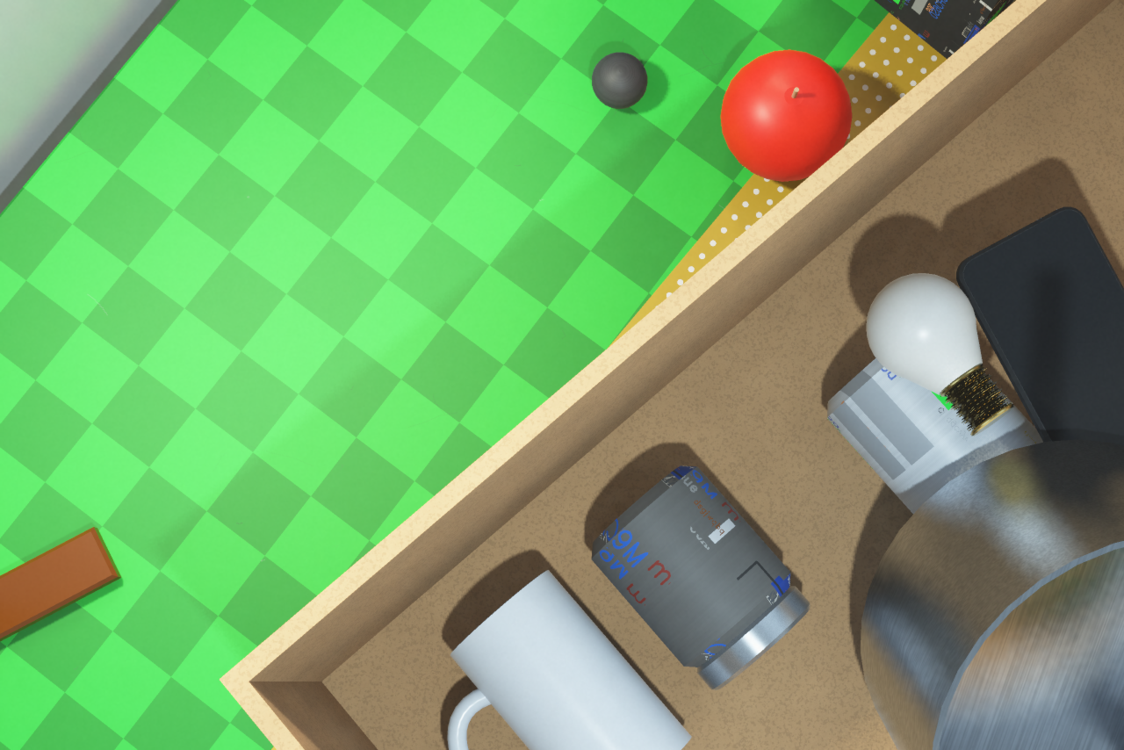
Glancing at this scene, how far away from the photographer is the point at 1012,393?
941mm

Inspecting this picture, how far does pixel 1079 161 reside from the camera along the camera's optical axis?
3.162 ft

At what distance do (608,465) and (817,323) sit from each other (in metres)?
0.138

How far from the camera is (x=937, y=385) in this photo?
83.1 centimetres

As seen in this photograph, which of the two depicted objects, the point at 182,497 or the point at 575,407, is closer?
the point at 575,407

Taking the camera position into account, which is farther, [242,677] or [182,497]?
[182,497]

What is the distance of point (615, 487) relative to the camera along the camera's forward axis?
3.057 feet

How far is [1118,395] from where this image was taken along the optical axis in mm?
858

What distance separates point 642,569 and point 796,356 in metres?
0.163

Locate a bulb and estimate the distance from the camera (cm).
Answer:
[935, 345], 82.0 cm

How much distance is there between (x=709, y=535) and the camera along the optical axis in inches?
33.75

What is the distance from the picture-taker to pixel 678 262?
0.957 meters

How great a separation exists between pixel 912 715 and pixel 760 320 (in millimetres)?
257

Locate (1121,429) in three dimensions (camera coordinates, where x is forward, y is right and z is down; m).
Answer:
(0.857, 0.277, 0.027)

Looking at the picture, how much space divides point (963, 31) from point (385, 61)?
320 mm

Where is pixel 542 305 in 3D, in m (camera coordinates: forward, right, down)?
(0.952, -0.011, -0.038)

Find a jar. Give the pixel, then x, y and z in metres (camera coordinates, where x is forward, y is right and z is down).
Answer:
(700,576), at (0.851, 0.068, 0.099)

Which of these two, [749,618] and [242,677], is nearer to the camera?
[242,677]

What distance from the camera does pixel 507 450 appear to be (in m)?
0.716
